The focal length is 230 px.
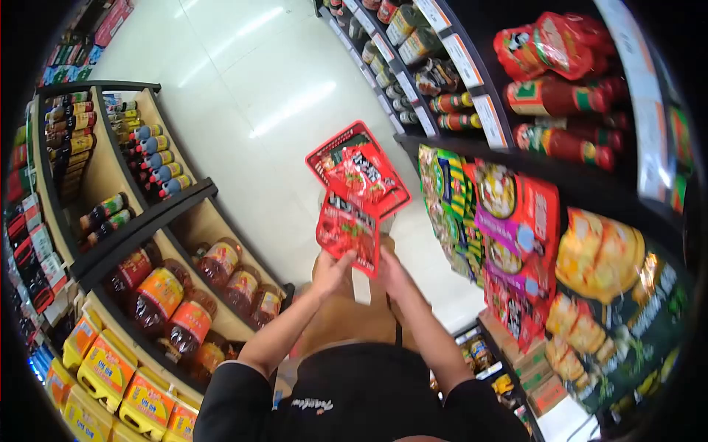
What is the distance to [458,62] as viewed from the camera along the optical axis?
0.925 feet

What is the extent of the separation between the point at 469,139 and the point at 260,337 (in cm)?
66.2

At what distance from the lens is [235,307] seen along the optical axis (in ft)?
2.766

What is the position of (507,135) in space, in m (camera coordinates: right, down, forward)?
(0.261, -0.148, 0.299)

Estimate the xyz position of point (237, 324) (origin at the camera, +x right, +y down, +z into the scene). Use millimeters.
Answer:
(-460, 405, 760)

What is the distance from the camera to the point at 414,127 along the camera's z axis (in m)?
0.836

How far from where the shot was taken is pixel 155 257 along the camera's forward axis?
57.5cm

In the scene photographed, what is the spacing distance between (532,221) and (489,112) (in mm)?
196

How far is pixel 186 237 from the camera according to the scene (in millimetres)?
865

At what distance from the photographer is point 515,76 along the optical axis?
0.836 ft

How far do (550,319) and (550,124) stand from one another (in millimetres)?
330

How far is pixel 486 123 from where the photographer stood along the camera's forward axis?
1.060 ft

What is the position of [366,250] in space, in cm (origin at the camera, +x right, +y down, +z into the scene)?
(3.0, 6.3, 51.8)

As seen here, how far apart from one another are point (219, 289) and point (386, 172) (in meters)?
0.886

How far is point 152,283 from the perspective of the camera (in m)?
0.476

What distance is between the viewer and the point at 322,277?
45.6 cm
